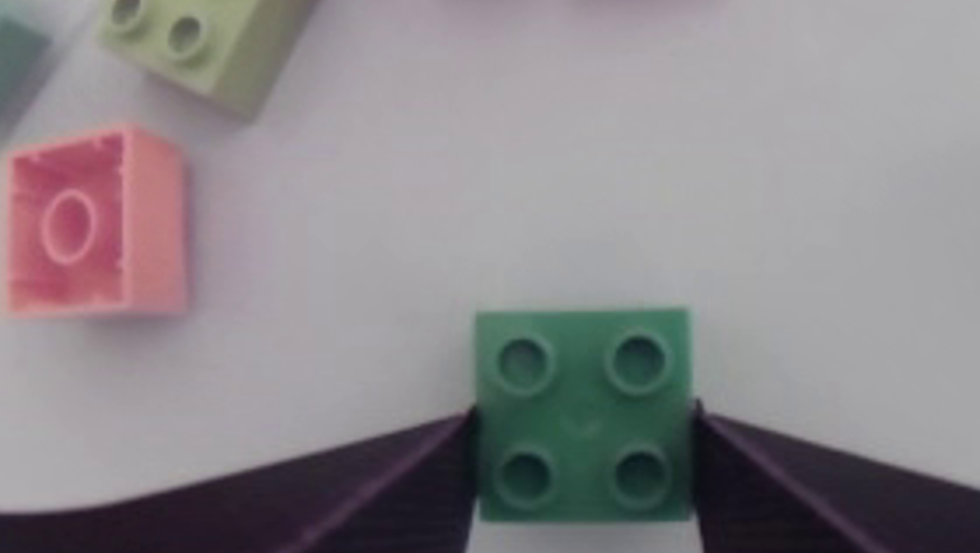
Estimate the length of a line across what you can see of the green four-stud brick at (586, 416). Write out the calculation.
True size ≈ 2.8 cm
Endpoints: (586, 313), (586, 523)
Apparent size = 523 - 313 = 210 px
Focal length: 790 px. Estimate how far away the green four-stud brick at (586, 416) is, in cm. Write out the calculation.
Depth = focal length * true size / apparent size = 790 * 2.8 / 210 = 10.5 cm
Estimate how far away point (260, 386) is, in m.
0.134
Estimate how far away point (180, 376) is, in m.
0.135
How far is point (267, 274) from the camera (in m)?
0.137
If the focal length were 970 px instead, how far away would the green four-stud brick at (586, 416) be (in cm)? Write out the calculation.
Depth = focal length * true size / apparent size = 970 * 2.8 / 210 = 12.9 cm
